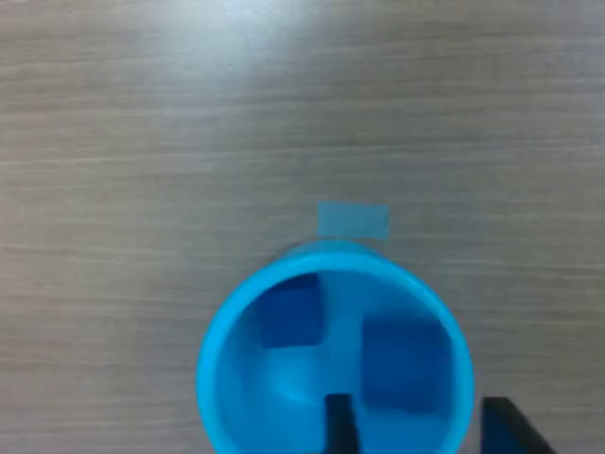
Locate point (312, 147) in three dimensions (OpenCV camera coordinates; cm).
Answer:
(0.5, -3.8, 26.7)

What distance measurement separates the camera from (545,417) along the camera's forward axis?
0.28 meters

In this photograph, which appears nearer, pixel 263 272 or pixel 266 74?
pixel 263 272

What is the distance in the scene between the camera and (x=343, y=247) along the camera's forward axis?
24.0cm

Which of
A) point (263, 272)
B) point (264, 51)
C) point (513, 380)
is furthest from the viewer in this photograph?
point (513, 380)

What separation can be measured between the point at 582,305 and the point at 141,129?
222 millimetres

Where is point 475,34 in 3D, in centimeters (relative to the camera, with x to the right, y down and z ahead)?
(7.7, -8.5, 25.6)

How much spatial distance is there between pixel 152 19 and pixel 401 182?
134 mm

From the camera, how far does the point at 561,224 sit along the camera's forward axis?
269 millimetres

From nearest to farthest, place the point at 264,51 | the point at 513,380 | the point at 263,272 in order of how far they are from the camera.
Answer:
1. the point at 263,272
2. the point at 264,51
3. the point at 513,380

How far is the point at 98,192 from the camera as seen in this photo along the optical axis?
0.28 meters

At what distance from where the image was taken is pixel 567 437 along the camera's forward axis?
286 mm

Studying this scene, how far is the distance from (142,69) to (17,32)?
0.191 ft

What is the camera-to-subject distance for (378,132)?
0.27m

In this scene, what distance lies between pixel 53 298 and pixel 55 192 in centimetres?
5.2

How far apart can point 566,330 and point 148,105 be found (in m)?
0.22

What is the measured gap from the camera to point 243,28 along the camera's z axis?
26.0cm

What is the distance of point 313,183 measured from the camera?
27.0 cm

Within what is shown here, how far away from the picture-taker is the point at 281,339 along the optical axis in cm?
25.0

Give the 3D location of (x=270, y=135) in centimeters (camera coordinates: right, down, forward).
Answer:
(-1.4, -4.3, 26.7)

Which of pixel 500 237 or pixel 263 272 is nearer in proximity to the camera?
pixel 263 272

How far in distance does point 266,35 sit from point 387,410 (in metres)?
0.17

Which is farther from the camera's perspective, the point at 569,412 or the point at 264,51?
the point at 569,412
